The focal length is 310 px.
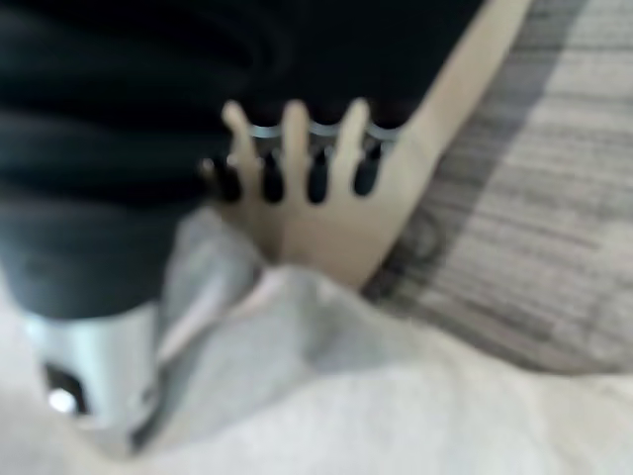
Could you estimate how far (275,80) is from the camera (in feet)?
0.244

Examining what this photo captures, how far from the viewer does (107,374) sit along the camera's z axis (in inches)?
3.25

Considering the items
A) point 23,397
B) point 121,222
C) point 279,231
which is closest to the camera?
point 121,222

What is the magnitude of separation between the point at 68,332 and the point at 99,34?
0.212 feet

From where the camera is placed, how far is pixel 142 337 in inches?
3.32

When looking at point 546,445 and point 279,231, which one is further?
point 279,231

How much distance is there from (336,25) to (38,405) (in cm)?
16.0

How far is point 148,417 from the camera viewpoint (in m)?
0.111

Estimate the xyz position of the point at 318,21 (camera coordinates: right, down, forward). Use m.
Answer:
(0.003, -0.047, 0.063)

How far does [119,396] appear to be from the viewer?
87mm

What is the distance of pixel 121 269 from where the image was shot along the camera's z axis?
0.229 ft

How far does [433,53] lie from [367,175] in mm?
71

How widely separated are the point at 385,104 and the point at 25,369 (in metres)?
0.166

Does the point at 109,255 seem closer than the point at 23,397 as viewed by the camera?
Yes

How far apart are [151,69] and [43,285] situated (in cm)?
5.1

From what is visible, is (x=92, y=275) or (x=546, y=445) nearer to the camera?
(x=92, y=275)

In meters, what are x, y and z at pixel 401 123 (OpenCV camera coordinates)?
(0.034, -0.044, 0.107)

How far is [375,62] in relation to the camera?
75 millimetres

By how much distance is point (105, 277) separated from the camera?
6.9 centimetres

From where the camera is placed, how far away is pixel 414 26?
67 millimetres

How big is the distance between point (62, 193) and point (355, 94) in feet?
0.233

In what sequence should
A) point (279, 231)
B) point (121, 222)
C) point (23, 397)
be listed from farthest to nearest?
point (279, 231)
point (23, 397)
point (121, 222)

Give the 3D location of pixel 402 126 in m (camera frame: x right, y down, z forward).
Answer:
(0.035, -0.044, 0.109)
